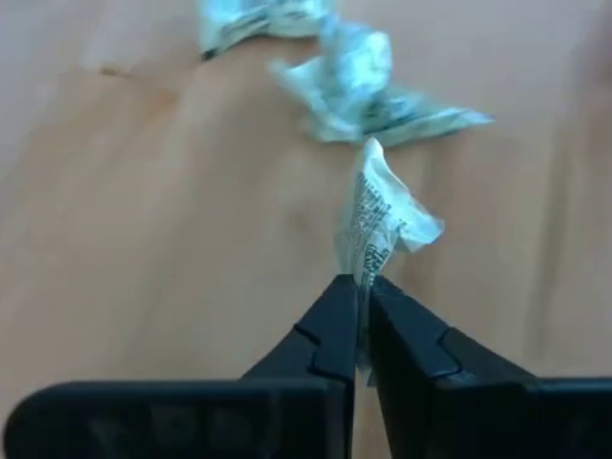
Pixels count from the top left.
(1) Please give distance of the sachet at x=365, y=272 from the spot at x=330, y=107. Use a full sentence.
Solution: The distance of the sachet at x=365, y=272 from the spot at x=330, y=107 is about 0.052 m.
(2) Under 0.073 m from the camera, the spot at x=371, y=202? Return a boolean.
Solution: False
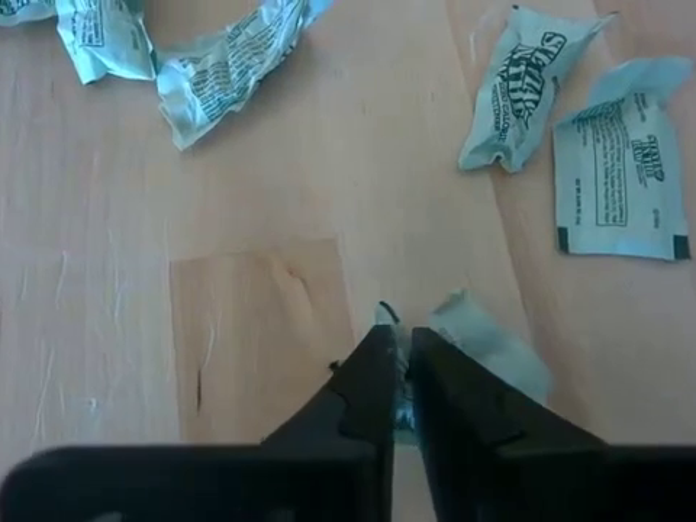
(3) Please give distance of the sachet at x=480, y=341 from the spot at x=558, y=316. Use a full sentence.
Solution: The distance of the sachet at x=480, y=341 from the spot at x=558, y=316 is about 0.022 m.
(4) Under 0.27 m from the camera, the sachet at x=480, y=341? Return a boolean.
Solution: True
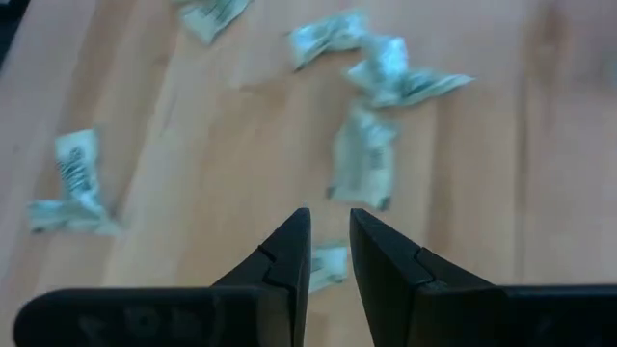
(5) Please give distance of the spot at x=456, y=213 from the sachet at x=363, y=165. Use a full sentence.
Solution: The distance of the spot at x=456, y=213 from the sachet at x=363, y=165 is about 0.054 m.
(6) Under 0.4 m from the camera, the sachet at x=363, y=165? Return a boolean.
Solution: True
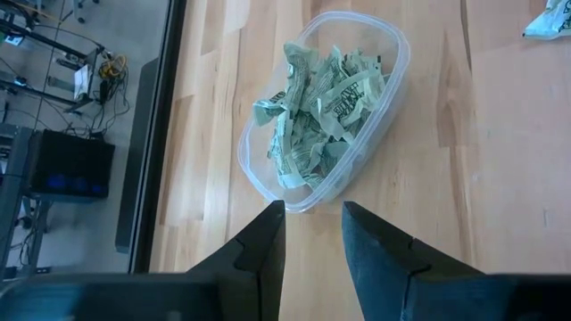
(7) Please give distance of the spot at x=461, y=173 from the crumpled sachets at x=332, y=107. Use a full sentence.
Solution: The distance of the spot at x=461, y=173 from the crumpled sachets at x=332, y=107 is about 0.095 m.
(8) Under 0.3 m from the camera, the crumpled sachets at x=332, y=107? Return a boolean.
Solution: True
